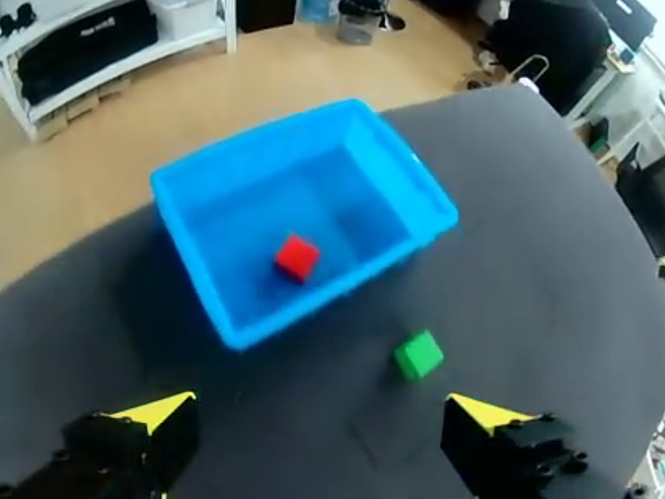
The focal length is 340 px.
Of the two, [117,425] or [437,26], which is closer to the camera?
[117,425]

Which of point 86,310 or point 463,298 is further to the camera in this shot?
point 463,298

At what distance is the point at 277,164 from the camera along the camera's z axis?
34.3 cm

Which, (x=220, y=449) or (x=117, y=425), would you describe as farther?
(x=220, y=449)

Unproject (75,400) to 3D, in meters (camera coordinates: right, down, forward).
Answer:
(-0.242, 0.138, 0.229)

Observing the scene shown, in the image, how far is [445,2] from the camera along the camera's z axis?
6.543ft

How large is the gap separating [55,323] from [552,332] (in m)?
0.557

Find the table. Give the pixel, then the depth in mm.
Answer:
(321, 407), 273 mm

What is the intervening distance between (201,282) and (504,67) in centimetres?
183.5

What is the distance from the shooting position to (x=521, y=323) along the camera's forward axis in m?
0.341

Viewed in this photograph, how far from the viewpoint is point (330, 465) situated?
252 millimetres

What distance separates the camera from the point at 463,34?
6.701 ft

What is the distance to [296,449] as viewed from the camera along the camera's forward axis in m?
0.254

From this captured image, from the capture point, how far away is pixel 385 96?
150.2cm

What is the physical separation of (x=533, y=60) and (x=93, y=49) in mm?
2048

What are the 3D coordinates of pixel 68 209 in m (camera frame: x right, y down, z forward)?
(-0.992, -0.172, 1.002)

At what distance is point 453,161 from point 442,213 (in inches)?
6.22

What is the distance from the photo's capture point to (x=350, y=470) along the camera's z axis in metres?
0.252

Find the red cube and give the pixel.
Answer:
(296, 260)
